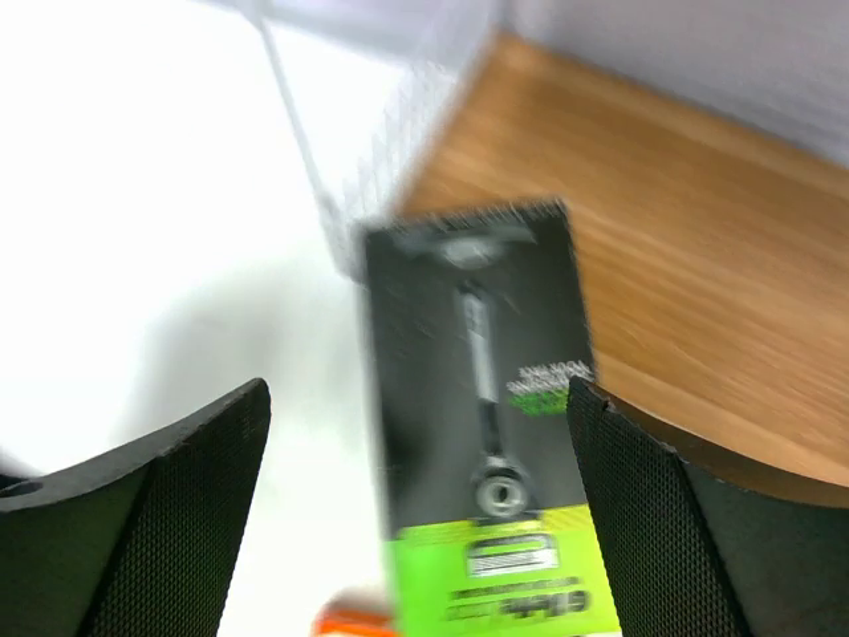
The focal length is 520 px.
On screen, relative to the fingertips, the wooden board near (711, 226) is higher.
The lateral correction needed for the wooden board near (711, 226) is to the right.
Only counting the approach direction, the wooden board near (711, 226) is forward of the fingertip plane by 5.9 in.
